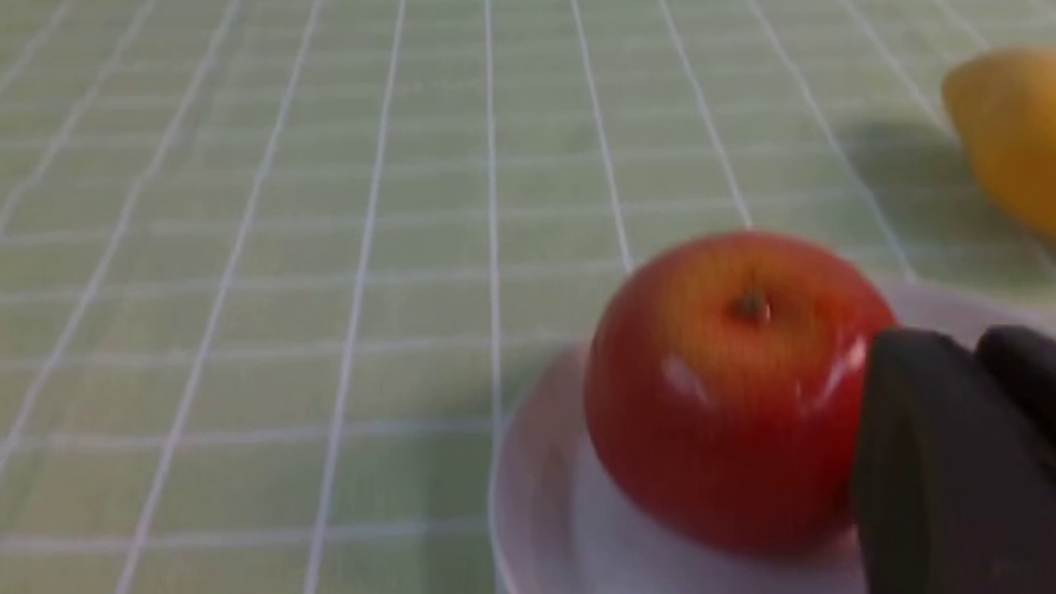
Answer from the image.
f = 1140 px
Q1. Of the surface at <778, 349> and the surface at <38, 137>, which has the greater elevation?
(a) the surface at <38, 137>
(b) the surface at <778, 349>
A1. (b)

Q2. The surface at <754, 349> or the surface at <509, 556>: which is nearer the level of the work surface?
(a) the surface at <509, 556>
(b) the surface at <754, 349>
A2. (a)

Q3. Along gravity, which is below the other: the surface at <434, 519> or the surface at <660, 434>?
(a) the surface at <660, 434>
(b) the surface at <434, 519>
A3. (b)

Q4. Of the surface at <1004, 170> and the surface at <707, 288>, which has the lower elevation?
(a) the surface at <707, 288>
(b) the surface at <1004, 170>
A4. (b)

